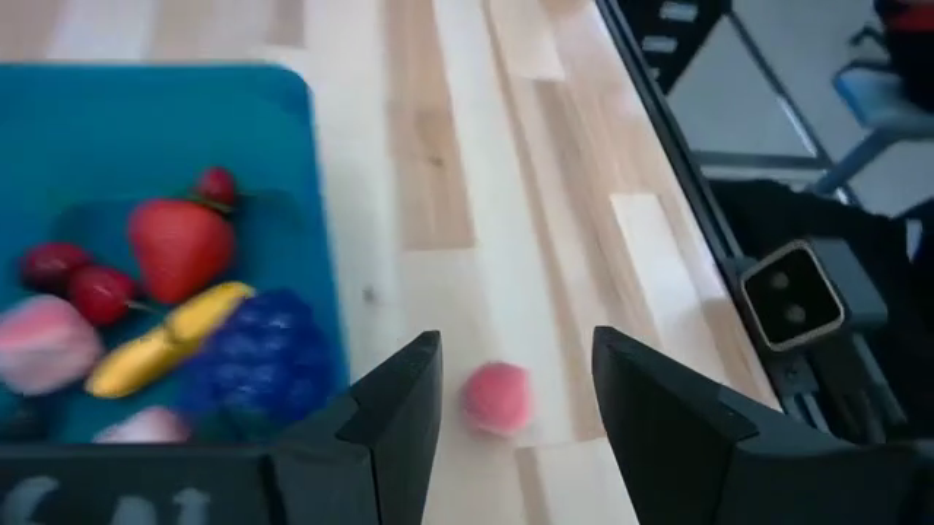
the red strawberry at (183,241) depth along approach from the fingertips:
7.7cm
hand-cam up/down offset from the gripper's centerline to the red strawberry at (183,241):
0.3cm up
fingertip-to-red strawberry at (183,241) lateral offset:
12.2cm to the left
